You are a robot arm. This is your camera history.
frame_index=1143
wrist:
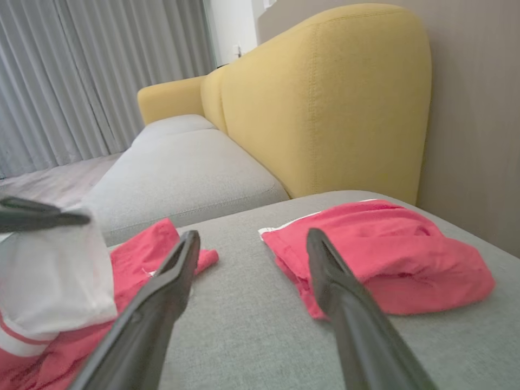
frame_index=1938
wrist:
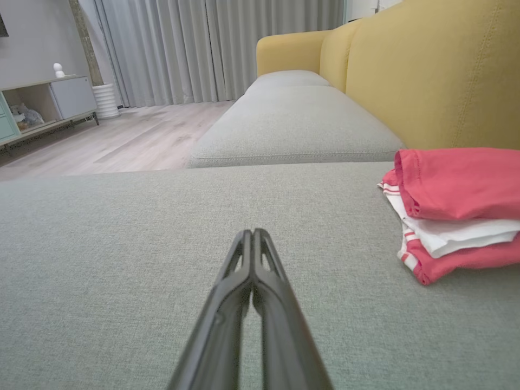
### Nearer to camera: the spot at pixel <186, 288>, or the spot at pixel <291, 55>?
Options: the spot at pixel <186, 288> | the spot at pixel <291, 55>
the spot at pixel <186, 288>

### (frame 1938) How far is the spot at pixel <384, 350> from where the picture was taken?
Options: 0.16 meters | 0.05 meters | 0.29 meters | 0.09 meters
0.16 meters

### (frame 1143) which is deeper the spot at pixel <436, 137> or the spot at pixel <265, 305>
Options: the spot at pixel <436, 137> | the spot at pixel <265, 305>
the spot at pixel <436, 137>

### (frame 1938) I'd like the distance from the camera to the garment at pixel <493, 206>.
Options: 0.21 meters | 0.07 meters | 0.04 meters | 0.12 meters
0.21 meters

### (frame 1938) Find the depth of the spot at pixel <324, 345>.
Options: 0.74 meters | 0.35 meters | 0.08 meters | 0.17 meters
0.17 meters

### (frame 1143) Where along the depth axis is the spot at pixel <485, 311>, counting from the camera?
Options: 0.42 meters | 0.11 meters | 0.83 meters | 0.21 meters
0.21 meters

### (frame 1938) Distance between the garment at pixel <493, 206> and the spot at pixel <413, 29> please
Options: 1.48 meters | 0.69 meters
0.69 meters

